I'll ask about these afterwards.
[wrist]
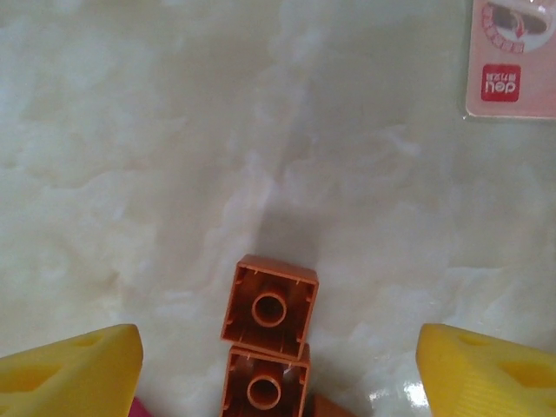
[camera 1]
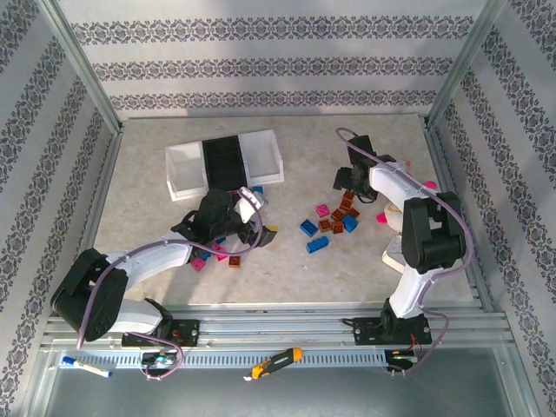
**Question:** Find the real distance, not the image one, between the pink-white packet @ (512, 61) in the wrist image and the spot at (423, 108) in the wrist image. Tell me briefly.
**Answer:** Close to 1.6 in.

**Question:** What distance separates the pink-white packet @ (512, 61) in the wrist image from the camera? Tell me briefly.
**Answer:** Depth: 5.5 in.

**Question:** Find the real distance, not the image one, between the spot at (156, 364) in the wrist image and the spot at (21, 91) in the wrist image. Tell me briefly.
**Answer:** 5.5 in or so.

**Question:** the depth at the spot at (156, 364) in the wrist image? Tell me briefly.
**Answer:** I'd estimate 6.2 in.

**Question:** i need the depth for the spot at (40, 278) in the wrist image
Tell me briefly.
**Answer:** Somewhere near 6.3 in.

